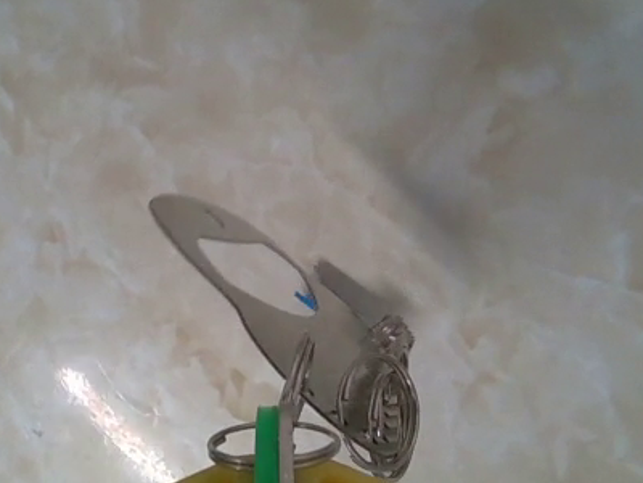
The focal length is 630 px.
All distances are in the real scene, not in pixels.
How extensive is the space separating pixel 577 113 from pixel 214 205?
7.14 inches

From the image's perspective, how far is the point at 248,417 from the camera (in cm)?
32.0

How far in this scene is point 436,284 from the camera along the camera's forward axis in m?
0.309

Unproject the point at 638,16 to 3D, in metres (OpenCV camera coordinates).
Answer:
(0.145, -0.103, 0.301)

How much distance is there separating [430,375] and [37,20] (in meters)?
0.291

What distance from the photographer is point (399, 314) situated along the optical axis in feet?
1.020

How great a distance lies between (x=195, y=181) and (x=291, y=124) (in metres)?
0.059

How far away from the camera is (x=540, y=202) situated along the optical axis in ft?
0.995

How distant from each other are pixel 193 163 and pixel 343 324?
0.377ft

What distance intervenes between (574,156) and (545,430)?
12.7 cm

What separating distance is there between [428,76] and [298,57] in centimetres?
6.6

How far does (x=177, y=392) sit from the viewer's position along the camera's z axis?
32.7cm

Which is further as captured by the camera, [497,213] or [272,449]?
[497,213]

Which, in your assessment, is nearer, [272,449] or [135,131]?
[272,449]

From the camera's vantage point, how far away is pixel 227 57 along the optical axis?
33.2 centimetres

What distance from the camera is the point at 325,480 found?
0.082 metres

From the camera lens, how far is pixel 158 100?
33.7 centimetres

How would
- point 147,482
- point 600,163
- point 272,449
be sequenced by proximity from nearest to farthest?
point 272,449
point 600,163
point 147,482

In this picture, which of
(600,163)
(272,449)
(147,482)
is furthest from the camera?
(147,482)

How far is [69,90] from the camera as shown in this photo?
1.135 ft

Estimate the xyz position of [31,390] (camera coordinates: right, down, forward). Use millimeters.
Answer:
(-162, 83, 340)

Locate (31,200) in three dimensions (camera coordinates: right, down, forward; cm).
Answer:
(-16.4, -2.3, 34.6)
